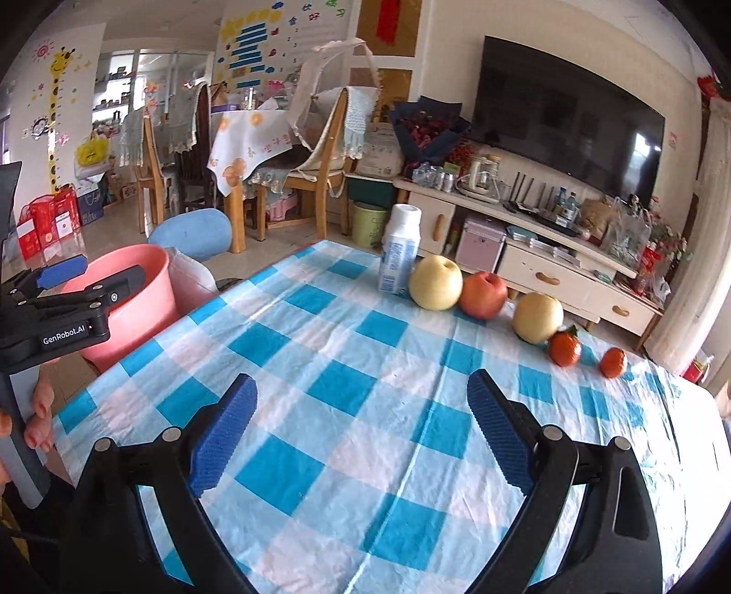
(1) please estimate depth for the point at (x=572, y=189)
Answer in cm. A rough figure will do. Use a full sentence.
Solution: Seen from the camera, the point at (x=572, y=189) lies at a depth of 119 cm.
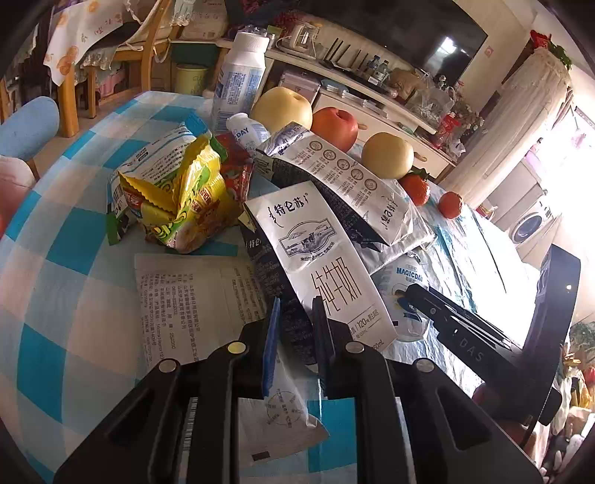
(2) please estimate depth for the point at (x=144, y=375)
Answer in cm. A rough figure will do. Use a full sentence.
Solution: Seen from the camera, the point at (x=144, y=375) lies at a depth of 10 cm.
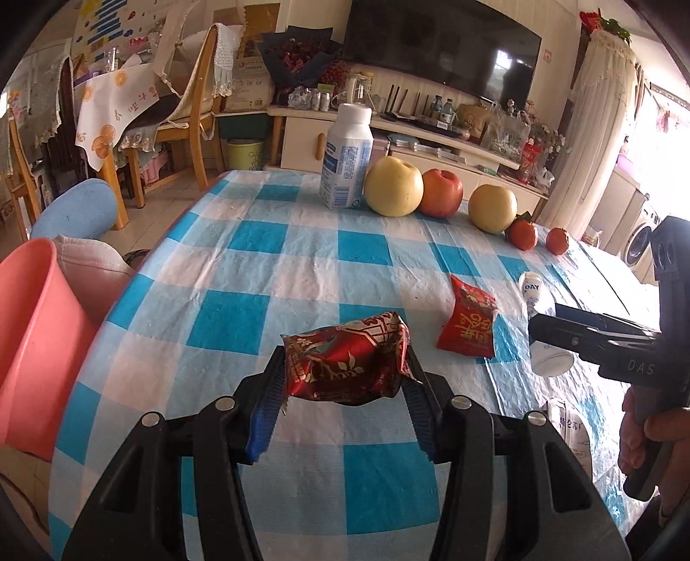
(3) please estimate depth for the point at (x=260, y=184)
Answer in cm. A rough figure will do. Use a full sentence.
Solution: Seen from the camera, the point at (x=260, y=184) lies at a depth of 36 cm.
